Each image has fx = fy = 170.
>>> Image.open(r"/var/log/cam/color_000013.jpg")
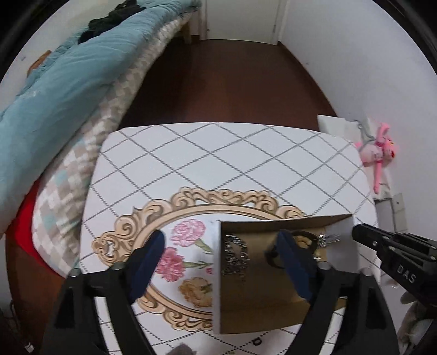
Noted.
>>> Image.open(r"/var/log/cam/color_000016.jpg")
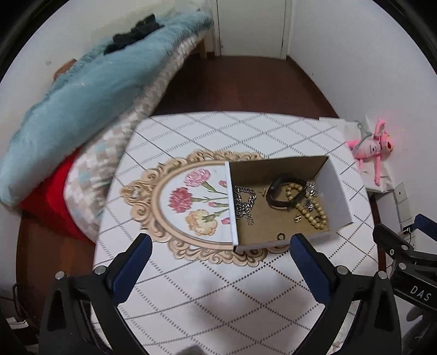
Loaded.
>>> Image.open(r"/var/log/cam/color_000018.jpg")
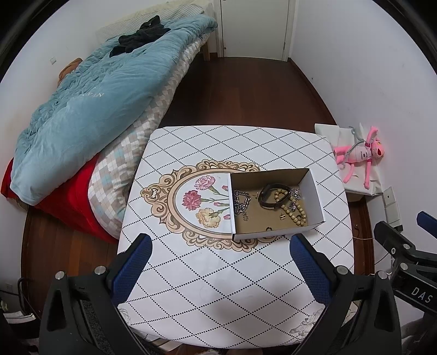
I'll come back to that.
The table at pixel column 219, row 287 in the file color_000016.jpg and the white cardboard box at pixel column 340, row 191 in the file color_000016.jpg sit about 9.1 in from each other.
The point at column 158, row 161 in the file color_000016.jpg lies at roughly 12.9 in from the camera.
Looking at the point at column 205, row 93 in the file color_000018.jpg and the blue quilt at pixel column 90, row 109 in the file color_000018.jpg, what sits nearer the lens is the blue quilt at pixel column 90, row 109 in the file color_000018.jpg.
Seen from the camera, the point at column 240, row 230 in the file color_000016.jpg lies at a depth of 10.0 in.
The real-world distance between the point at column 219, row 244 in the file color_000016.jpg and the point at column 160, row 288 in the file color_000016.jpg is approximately 4.7 in.
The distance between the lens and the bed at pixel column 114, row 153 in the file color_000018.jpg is 16.2 in.
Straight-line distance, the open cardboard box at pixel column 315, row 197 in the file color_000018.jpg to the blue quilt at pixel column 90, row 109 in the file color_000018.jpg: 23.7 in.
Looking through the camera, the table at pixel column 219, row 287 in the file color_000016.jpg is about 8.4 in away.
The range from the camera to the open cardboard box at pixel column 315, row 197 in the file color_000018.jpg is 11.6 in.
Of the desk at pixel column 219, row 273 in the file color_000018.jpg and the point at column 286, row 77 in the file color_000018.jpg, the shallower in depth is the desk at pixel column 219, row 273 in the file color_000018.jpg.
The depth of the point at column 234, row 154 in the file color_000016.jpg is 12.8 in.
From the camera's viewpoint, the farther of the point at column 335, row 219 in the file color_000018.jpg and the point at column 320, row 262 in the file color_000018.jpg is the point at column 335, row 219 in the file color_000018.jpg.
